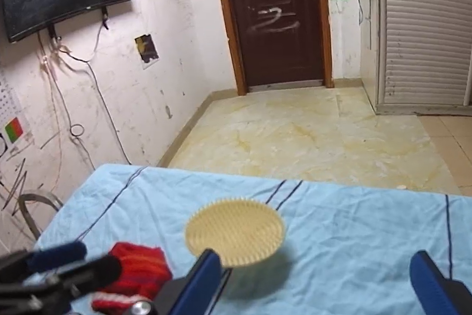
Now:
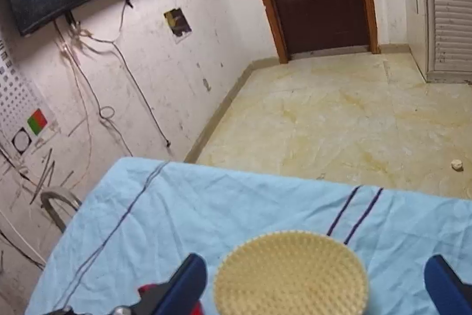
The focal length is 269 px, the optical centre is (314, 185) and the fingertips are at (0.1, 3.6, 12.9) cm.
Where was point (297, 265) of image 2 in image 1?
[239, 220]
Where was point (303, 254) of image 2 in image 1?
[244, 212]
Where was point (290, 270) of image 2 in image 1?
[235, 222]
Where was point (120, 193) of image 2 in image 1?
[105, 189]
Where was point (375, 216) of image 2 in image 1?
[295, 196]
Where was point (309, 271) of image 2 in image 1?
[248, 224]
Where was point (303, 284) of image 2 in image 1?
[245, 232]
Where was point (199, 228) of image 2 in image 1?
[172, 208]
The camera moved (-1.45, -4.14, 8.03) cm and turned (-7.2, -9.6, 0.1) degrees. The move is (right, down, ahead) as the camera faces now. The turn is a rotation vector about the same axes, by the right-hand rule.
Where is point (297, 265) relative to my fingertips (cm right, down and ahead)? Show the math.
Same point in image 1: (239, 220)
Lens distortion: small
Corrected for the turn = (239, 220) rotated by (7.2, 9.6, -0.1) degrees = (286, 185)
Shift in y = 185 - 265 = -80 px
Pixels from centre = 185 - 185 = 0 px
Depth = (focal length * move down - pixels from centre * move ahead) / shift = (269 * (-4.14) - 0 * 8.03) / (-80) = (-1113.66 - 0) / (-80) = -1113.66 / (-80) = 13.9 cm
Right of the camera = (x - centre x) * depth / focal length = (297 - 314) * 13.9 / 269 = -0.9 cm
Down from the camera = (y - centre y) * depth / focal length = (265 - 185) * 13.9 / 269 = 4.1 cm
Offset = (right, down, depth) - fingertips = (-0.9, 4.1, 13.9) - (0.1, 3.6, 12.9) = (-1.0, 0.5, 1.0) cm
Would the fingertips close on that exact spot? maybe
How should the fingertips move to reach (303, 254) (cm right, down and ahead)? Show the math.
Same point in image 1: (244, 212)
Lens distortion: small
Corrected for the turn = (244, 212) rotated by (7.2, 9.6, -0.1) degrees = (291, 178)
Shift in y = 178 - 254 = -76 px
Pixels from centre = 178 - 185 = -7 px
Depth = (focal length * move down - pixels from centre * move ahead) / shift = (269 * (-4.14) - (-7) * 8.03) / (-76) = (-1113.66 - (-56.21)) / (-76) = -1057.45 / (-76) = 13.9 cm
Right of the camera = (x - centre x) * depth / focal length = (303 - 314) * 13.9 / 269 = -0.6 cm
Down from the camera = (y - centre y) * depth / focal length = (254 - 185) * 13.9 / 269 = 3.6 cm
Offset = (right, down, depth) - fingertips = (-0.6, 3.6, 13.9) - (0.1, 3.6, 12.9) = (-0.7, 0.0, 1.0) cm
Would the fingertips close on that exact spot? maybe
